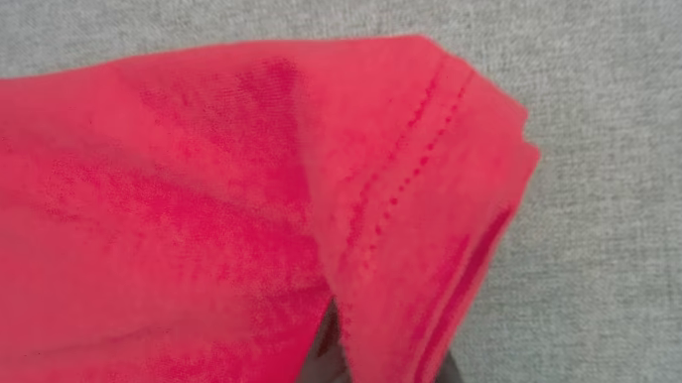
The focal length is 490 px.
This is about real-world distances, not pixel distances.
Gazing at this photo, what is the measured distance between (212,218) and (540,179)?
8.3cm

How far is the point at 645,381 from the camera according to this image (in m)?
0.112

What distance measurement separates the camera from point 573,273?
11.5 centimetres

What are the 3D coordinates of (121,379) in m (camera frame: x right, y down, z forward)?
(-0.063, 0.054, 0.138)

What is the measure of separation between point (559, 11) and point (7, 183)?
15.6 centimetres

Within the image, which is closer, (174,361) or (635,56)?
(635,56)

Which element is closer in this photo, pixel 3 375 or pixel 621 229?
pixel 621 229

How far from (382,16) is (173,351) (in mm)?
106

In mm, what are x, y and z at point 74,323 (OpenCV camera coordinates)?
(-77, 38, 140)

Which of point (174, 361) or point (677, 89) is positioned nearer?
point (677, 89)

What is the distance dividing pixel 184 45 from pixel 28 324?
94 millimetres

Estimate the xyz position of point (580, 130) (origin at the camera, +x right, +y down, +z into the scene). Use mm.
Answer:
(57, -15, 116)

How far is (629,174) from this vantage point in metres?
0.113

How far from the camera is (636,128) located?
0.371ft

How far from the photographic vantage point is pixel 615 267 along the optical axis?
0.113m

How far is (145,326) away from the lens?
0.442 ft

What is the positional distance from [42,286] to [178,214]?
0.050 metres

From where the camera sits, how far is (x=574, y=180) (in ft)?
0.379

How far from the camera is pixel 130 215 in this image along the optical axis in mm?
135

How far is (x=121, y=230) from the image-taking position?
136 millimetres

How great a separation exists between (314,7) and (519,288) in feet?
0.289
